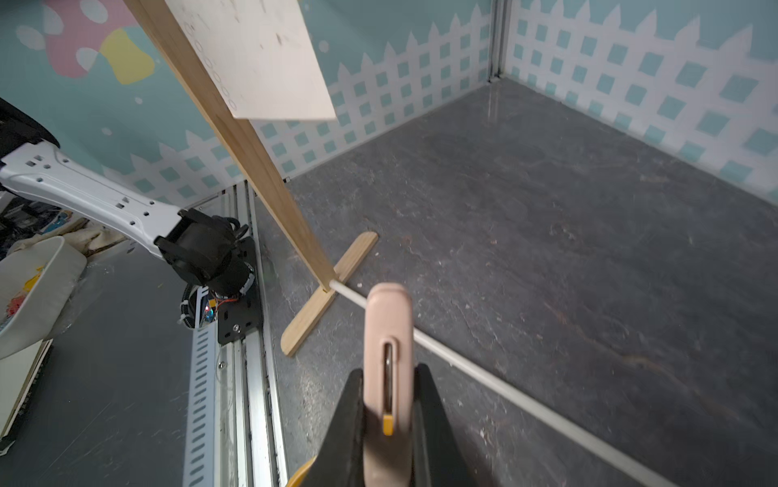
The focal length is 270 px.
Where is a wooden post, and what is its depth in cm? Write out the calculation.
Pixel: (236, 134)
Opposite edges: (224, 147), (252, 127)
Span in the image = √((252 - 224)² + (147 - 127)²) = 34 px
Physical span ≈ 2.8 cm
Distance = focal length × physical span / span in the image = 270 × 2.8 / 34 = 22.2 cm
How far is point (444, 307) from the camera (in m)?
0.385
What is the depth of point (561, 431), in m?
0.280
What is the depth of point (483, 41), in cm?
72.9
